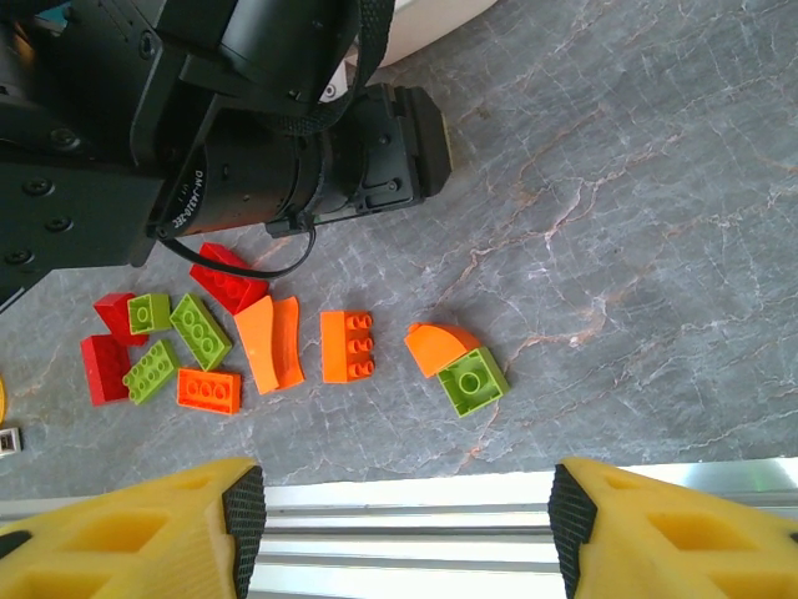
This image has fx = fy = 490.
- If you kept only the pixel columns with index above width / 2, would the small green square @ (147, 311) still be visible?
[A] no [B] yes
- A
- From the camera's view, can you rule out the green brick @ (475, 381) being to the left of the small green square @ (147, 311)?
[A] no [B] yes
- B
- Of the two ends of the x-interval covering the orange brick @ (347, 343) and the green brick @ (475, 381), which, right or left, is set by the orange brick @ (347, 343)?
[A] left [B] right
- A
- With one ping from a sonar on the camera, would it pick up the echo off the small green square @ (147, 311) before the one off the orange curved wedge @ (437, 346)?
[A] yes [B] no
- B
